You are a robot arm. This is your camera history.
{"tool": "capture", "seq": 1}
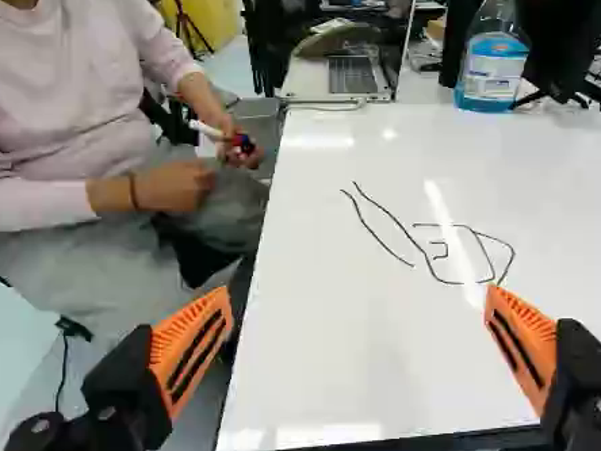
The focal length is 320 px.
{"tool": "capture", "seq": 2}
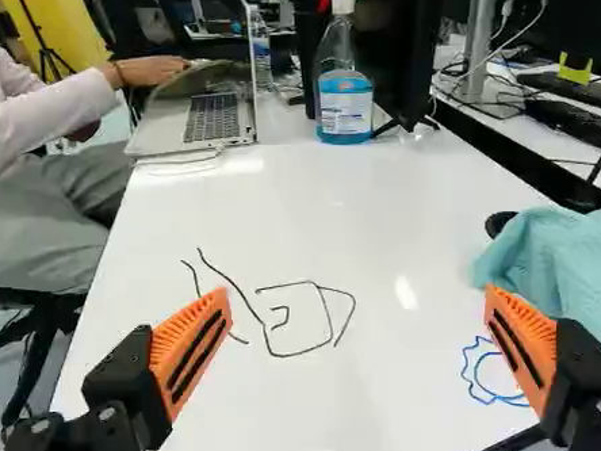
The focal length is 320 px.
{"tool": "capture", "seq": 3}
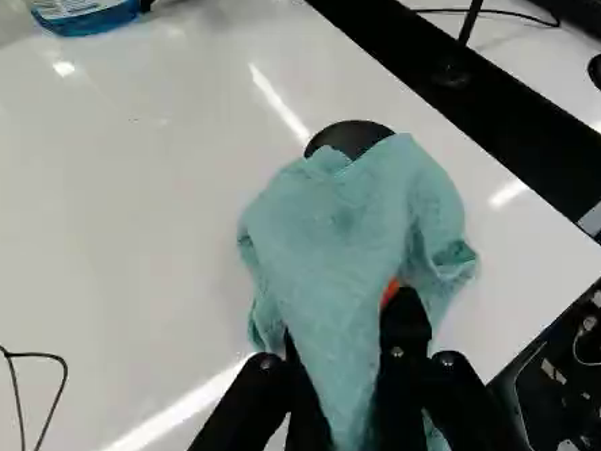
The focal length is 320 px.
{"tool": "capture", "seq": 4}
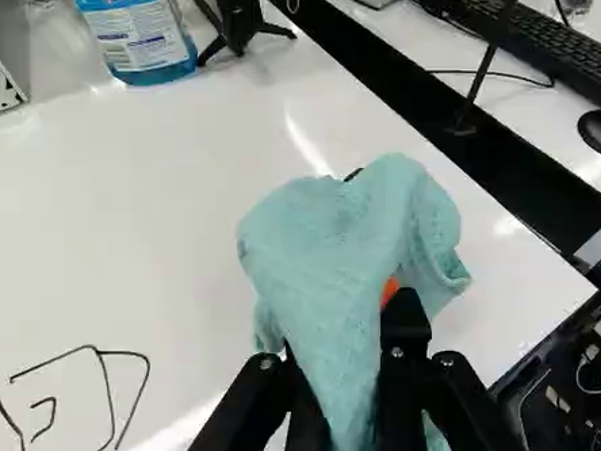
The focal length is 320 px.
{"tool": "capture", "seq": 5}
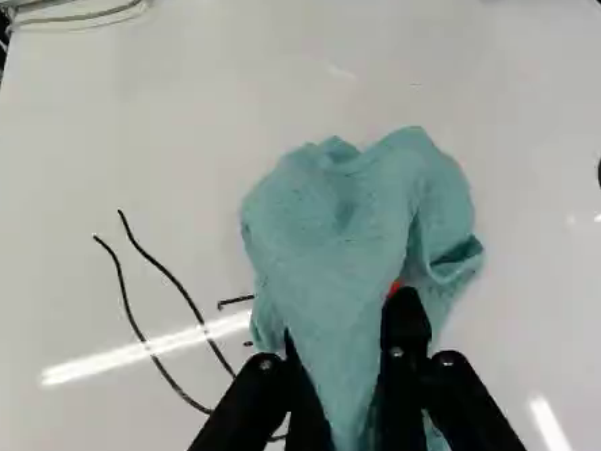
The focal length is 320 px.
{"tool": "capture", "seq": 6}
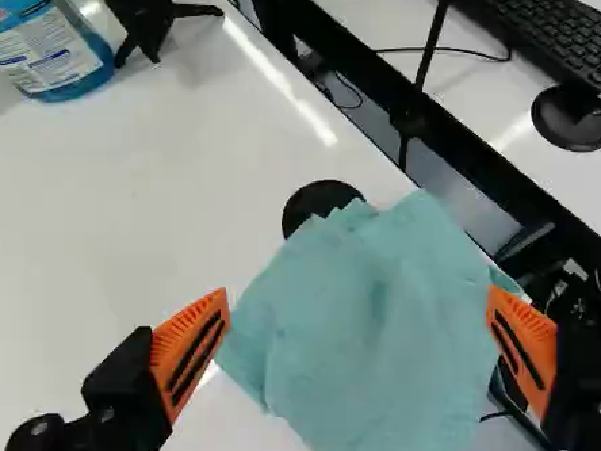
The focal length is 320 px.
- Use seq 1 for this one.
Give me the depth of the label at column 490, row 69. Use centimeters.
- About 51 centimetres
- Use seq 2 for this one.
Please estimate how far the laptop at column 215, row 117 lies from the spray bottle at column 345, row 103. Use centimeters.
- About 30 centimetres
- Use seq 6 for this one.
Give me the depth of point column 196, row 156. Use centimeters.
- About 38 centimetres
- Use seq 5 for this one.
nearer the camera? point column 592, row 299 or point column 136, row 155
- Point column 592, row 299
